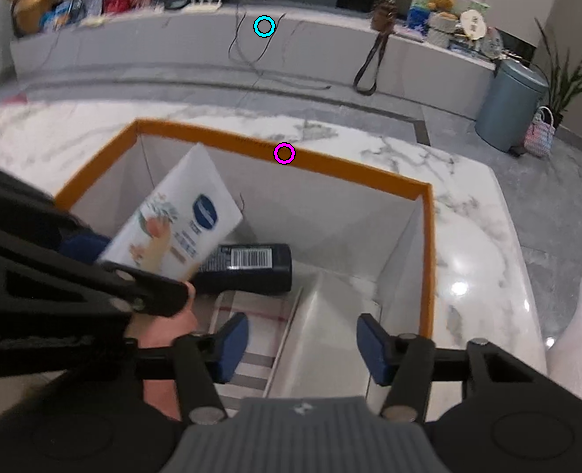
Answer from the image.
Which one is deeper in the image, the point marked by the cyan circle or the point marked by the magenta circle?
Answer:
The point marked by the cyan circle.
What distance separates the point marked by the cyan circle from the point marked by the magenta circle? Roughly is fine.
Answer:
57 inches.
